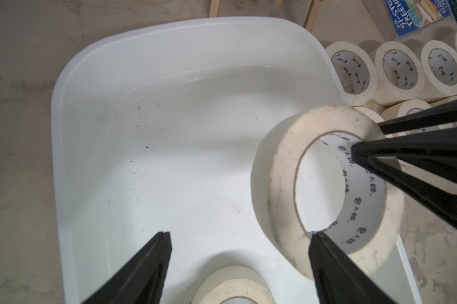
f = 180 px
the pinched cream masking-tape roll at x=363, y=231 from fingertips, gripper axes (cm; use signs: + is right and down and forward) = (9, 3, 3)
